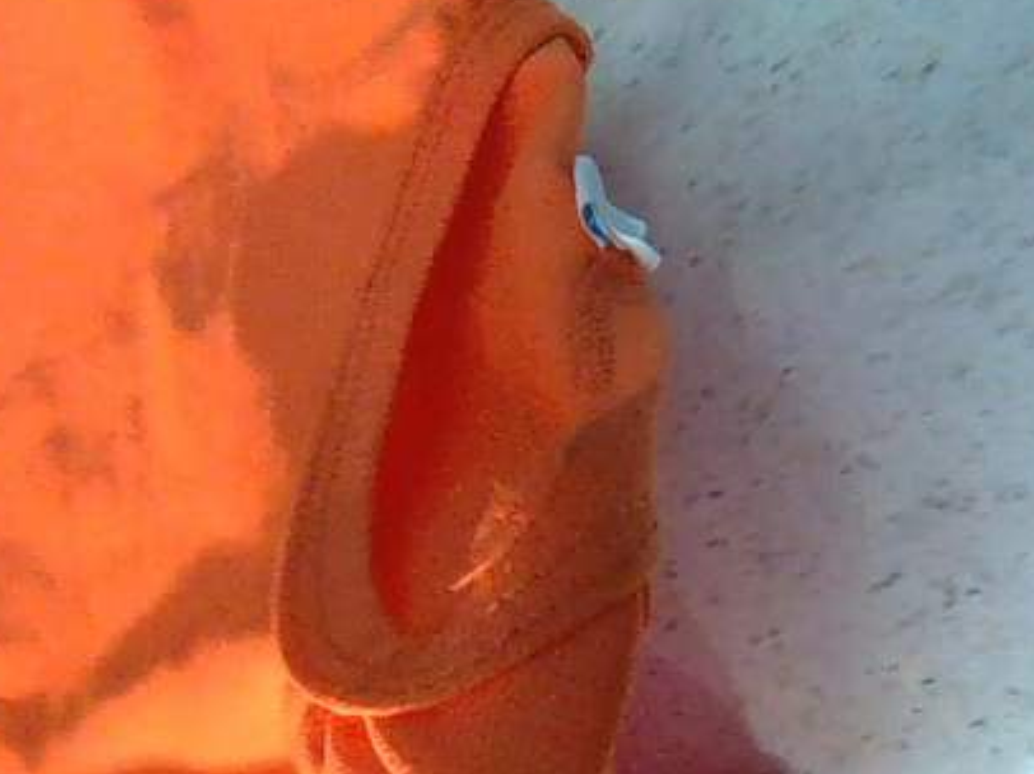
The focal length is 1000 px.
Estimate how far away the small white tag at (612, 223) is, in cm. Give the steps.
True size ≈ 2.8 cm
Edge pixels: (573, 176), (652, 272)
Size in pixels = √((652 - 573)² + (272 - 176)²) = 124 px
Depth = focal length · true size / size in pixels = 1000 · 2.8 / 124 = 22.6 cm
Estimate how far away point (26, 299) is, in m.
0.324
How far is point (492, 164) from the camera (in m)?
0.231
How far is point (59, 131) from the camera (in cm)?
31.4
